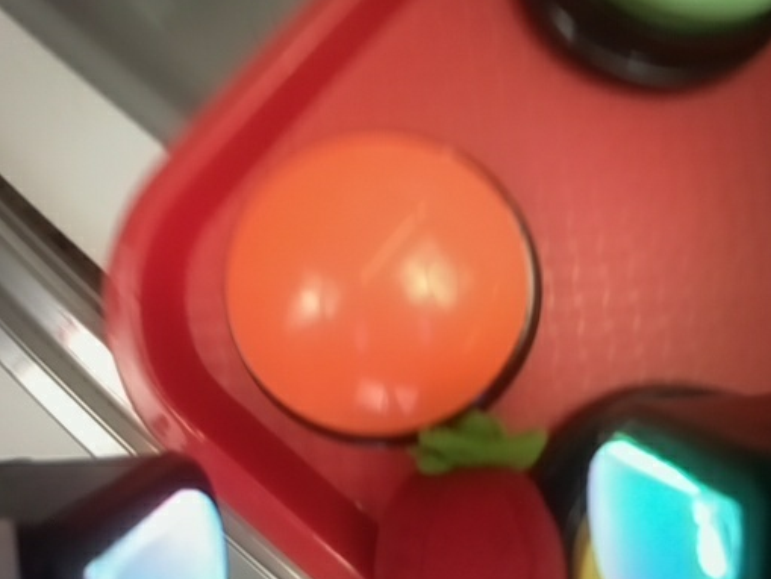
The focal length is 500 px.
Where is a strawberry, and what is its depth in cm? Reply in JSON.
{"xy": [471, 564], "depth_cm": 10.1}
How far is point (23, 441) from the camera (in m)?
0.152
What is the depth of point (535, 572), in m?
0.101
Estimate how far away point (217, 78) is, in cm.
15.9
